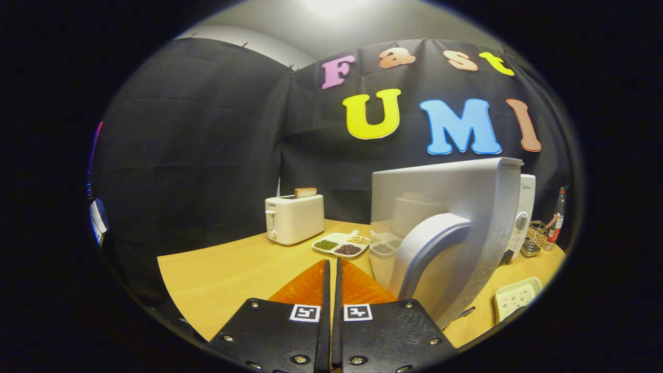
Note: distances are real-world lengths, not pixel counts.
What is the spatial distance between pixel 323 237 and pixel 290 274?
0.876ft

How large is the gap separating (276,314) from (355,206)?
2.433 ft

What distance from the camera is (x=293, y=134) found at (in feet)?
3.107

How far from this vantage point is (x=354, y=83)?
0.768m

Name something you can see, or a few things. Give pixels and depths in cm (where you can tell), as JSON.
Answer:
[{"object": "white toaster", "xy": [294, 218], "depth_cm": 50.4}, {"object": "wire rack", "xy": [534, 238]}, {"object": "bottle", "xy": [554, 232]}, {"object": "pale tray", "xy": [518, 296]}, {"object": "wooden table", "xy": [222, 280], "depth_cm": 27.0}]

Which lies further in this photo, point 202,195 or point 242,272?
point 202,195

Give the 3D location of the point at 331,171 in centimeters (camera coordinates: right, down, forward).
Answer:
(-2.4, -12.6, 84.0)

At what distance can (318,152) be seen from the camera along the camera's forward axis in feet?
2.857

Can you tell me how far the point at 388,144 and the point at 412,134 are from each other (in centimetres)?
12.1

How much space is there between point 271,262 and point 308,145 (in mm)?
723

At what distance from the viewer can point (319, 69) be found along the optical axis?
0.886 metres

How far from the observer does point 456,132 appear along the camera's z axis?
0.527 m

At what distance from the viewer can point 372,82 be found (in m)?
0.714

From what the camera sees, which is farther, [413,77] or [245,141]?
[245,141]

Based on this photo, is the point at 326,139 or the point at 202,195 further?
the point at 326,139

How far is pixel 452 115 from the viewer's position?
52.3 cm

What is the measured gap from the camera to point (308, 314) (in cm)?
6.1

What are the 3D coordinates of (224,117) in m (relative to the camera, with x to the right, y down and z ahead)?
(-0.591, -0.458, 0.663)
